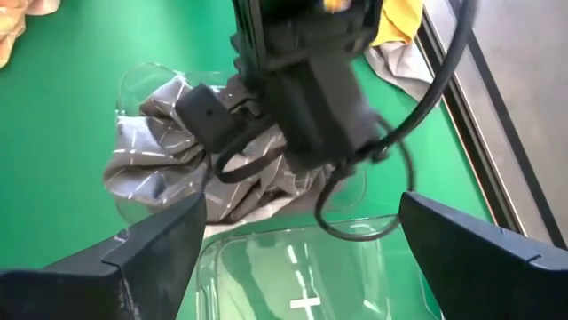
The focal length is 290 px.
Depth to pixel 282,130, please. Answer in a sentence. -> Along the camera's viewing axis, pixel 282,130 is 0.183 m out.
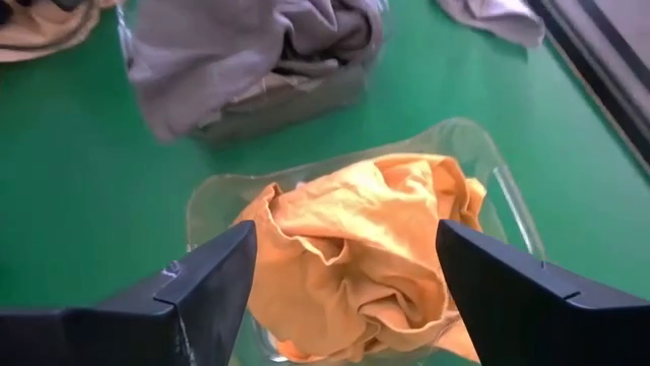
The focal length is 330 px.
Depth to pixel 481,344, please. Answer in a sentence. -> Along the camera's viewing axis, pixel 481,344 is 0.084 m out.
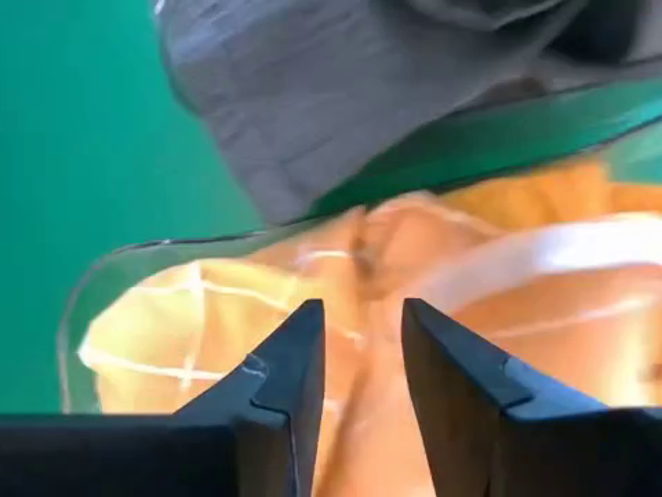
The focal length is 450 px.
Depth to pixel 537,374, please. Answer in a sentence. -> Along the camera's viewing axis, pixel 537,374 is 0.069 m out.
